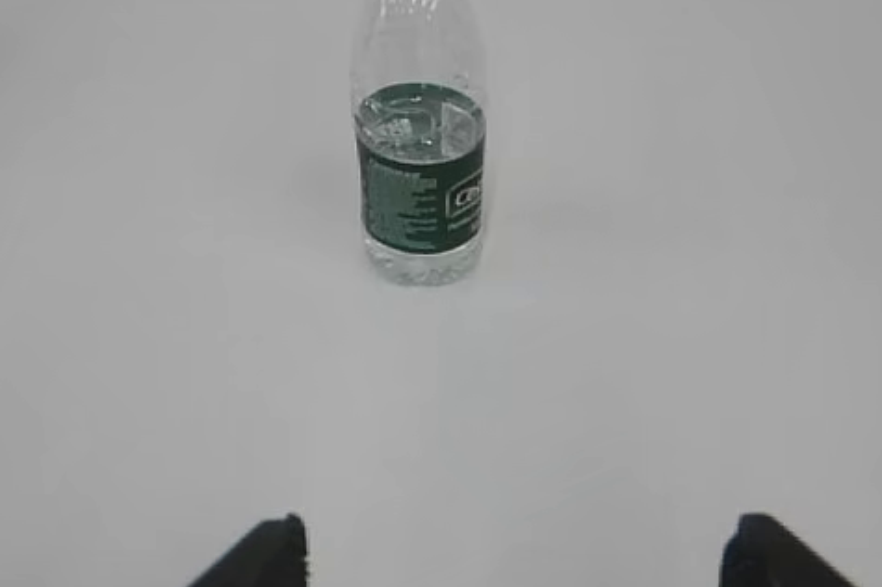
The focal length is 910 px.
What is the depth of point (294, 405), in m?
0.40
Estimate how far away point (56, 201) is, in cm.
47.2
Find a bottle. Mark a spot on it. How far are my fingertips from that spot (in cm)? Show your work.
Where the fingertips would meet: pixel (508, 546), depth ≈ 12.1 cm
Bottle: pixel (420, 99), depth ≈ 38.0 cm
Forward = object depth - fingertip depth = 38.0 - 12.1 = 25.9 cm
Right of the fingertips ≈ -3.9 cm
Down from the fingertips ≈ -13.2 cm
Distance = sqrt(forward^2 + right^2 + down^2) = sqrt(25.9^2 + (-3.9)^2 + (-13.2)^2) = 29.3 cm
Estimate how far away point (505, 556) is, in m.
0.36
